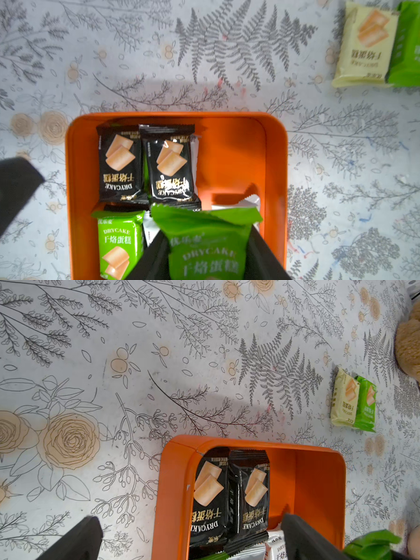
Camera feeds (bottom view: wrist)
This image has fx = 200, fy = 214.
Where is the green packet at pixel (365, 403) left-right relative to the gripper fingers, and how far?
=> Right 0.287 m
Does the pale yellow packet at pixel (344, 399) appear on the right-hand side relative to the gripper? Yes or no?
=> Yes
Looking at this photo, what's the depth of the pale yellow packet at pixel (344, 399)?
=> 0.289 m
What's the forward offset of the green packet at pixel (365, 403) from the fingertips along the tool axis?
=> 0.222 m
